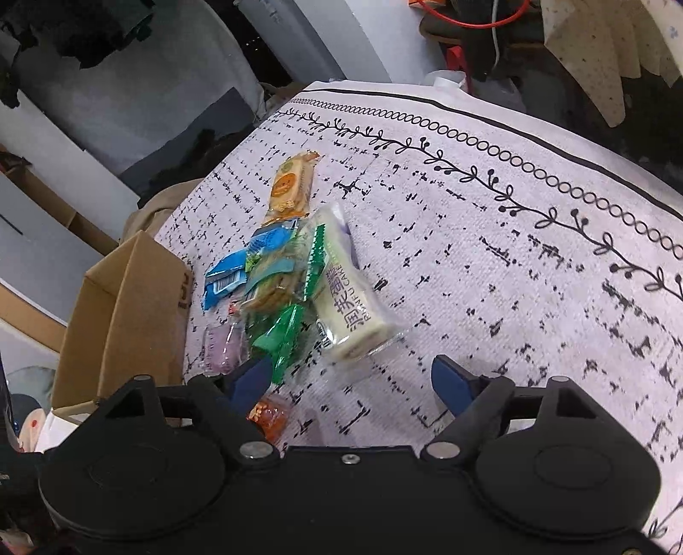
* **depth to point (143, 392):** 2.8 inches
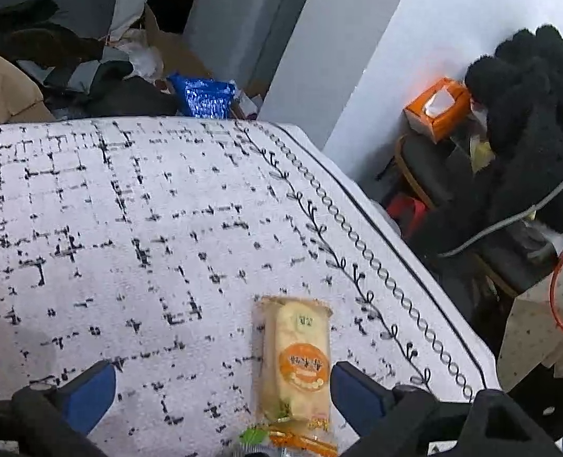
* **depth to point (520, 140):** 20.9 inches
